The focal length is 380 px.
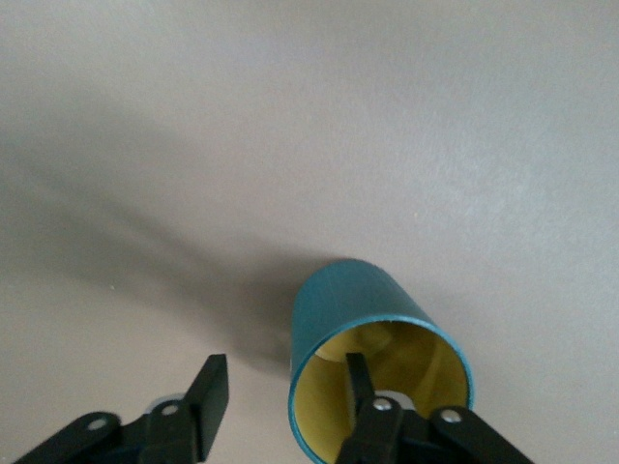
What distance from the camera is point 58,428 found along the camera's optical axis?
0.26 m

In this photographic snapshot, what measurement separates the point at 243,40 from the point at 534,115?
184 mm

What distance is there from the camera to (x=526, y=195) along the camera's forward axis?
0.25m

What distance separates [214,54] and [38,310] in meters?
0.19

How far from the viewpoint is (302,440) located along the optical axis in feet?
0.51

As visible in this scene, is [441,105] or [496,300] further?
[496,300]

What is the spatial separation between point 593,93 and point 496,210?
9.2cm

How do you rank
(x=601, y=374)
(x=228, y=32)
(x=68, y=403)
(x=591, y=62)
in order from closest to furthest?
1. (x=228, y=32)
2. (x=591, y=62)
3. (x=68, y=403)
4. (x=601, y=374)

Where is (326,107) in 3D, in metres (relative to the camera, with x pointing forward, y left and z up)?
(0.221, -0.009, 0.074)

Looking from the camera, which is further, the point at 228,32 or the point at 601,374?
the point at 601,374

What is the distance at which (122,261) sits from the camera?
0.765ft

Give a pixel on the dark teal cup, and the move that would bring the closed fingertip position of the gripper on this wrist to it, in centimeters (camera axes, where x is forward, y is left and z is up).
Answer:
(358, 308), offset (-0.3, -3.1, 2.7)

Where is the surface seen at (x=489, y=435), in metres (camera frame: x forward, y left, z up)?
(0.098, -0.047, -0.054)

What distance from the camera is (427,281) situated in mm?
254

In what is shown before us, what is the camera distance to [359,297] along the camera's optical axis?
17.6 centimetres

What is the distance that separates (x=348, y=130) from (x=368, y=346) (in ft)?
0.44

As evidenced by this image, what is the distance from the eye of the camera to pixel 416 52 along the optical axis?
0.22m

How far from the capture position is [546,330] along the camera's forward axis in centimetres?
26.8
